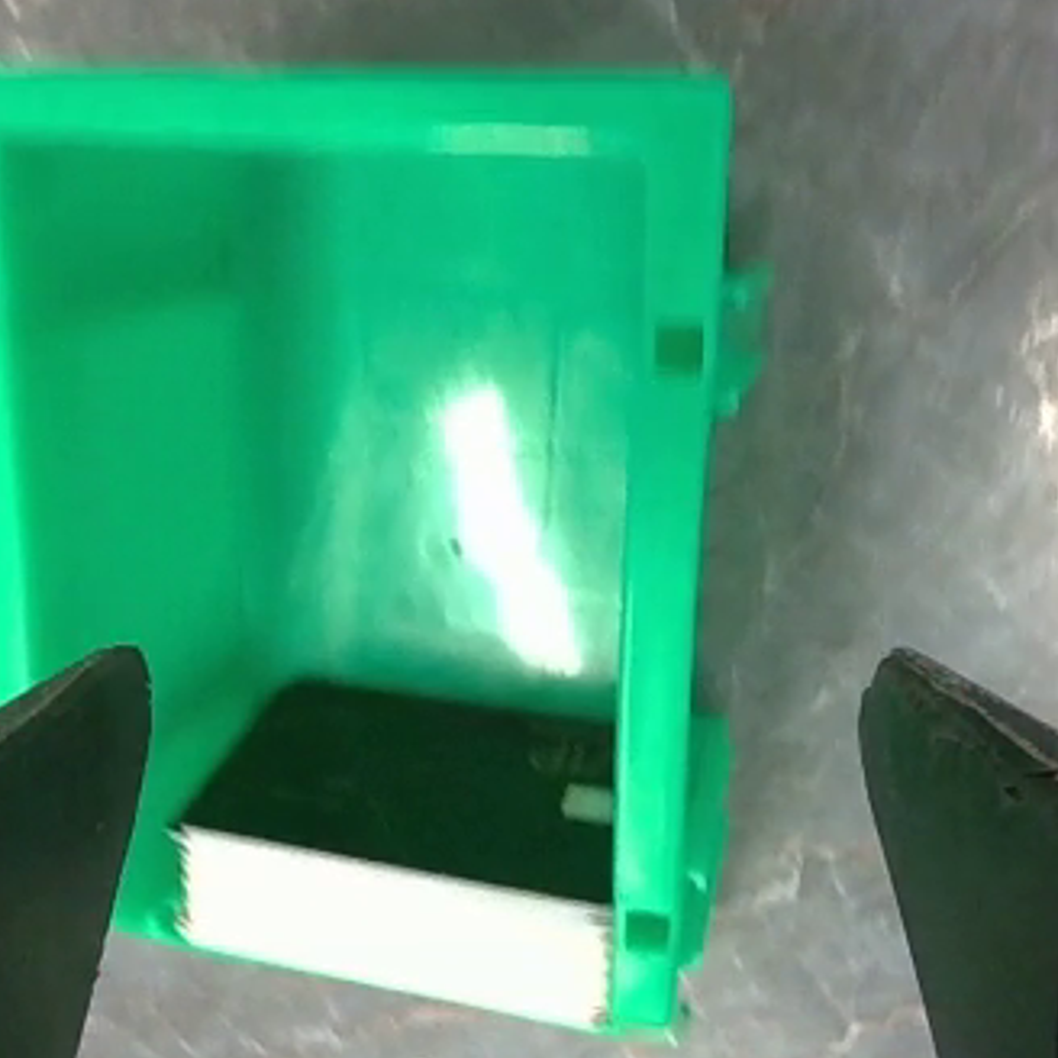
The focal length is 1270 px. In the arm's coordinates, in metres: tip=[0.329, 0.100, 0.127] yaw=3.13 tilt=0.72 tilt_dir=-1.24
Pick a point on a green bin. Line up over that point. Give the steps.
Green bin: at (346, 362)
Going straight down, the gripper lands at: (662, 501)
Gap right in the picture ≈ -0.067 m
Gap up in the picture ≈ 0.027 m
Picture right, in the arm's axes = (cos(yaw), sin(yaw)) = (cos(3.13), sin(3.13)) = (-1.000, 0.012)
Picture up, in the arm's axes = (-sin(yaw), cos(yaw)) = (-0.012, -1.000)
Move = gap right × picture right + gap up × picture up = -0.067 × (-1.000, 0.012) + 0.027 × (-0.012, -1.000) = (0.067, -0.028) m
New position = tip + move = (0.329, 0.100) + (0.067, -0.028) = (0.396, 0.072) m
Length of the move = √(0.067² + (-0.028)²) = 0.073 m
Lined up already (within 0.02 m)? 0.073 ≥ 0.02, so no
